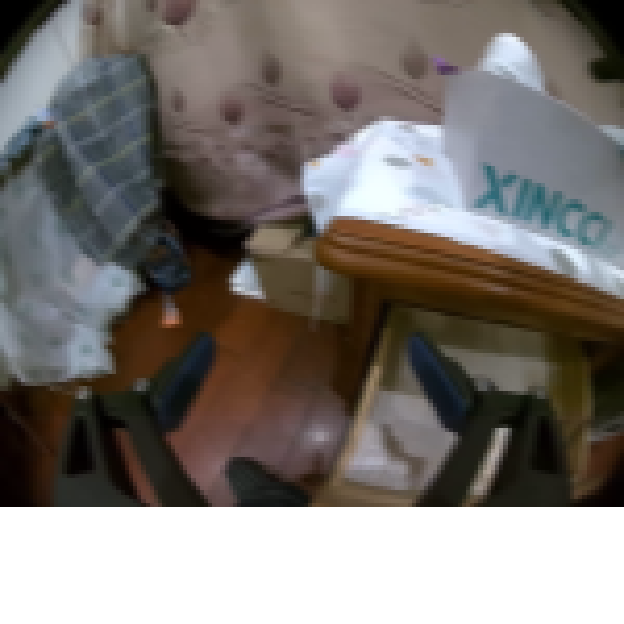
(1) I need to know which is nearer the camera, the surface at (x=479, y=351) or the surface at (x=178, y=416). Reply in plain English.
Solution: The surface at (x=178, y=416) is closer.
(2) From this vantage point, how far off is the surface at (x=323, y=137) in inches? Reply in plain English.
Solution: The surface at (x=323, y=137) sits about 18.5 inches away.
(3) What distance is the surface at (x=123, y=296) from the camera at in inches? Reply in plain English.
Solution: Depth: 25.8 inches.
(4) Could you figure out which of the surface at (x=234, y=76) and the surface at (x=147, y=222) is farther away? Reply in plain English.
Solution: That's the surface at (x=147, y=222).
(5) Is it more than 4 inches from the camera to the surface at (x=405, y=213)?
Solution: Yes.
